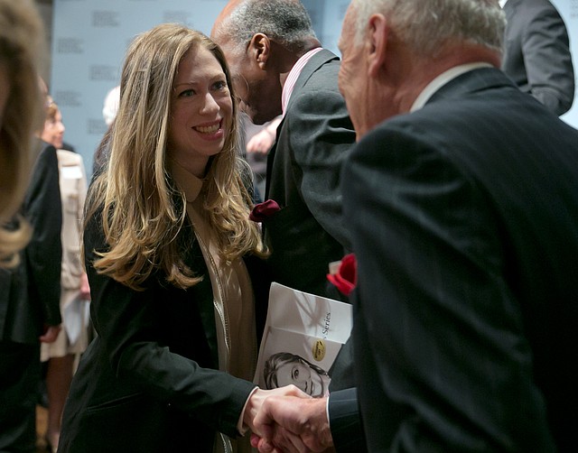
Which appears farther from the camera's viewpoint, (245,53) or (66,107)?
(66,107)

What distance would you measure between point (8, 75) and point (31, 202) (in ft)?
11.7

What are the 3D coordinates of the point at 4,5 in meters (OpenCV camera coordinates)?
(-0.38, -0.29, 1.16)

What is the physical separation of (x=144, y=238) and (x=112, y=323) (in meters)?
0.23

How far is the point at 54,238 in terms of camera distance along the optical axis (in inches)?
183

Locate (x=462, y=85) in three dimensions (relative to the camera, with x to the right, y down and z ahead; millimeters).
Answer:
(279, -227, 1406)

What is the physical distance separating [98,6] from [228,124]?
19.9 ft

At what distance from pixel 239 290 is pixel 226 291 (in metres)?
0.06

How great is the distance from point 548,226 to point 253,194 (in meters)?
1.61

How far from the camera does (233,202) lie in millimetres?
2543

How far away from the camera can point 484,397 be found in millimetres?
1135

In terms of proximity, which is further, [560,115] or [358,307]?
[560,115]

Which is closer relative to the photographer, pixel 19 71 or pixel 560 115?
pixel 19 71

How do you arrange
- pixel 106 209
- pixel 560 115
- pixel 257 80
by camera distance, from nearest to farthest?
pixel 106 209, pixel 257 80, pixel 560 115

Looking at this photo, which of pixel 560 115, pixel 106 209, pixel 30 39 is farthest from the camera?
pixel 560 115

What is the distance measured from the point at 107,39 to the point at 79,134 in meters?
0.93

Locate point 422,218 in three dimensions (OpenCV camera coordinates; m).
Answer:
(0.18, -0.01, 1.17)

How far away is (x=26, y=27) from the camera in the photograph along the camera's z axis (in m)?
1.19

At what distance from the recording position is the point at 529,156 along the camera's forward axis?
4.28 ft

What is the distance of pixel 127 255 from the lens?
85.4 inches

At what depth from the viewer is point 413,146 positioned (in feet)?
4.01

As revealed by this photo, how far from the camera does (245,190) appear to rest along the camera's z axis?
2.69 metres

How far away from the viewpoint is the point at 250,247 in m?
2.45
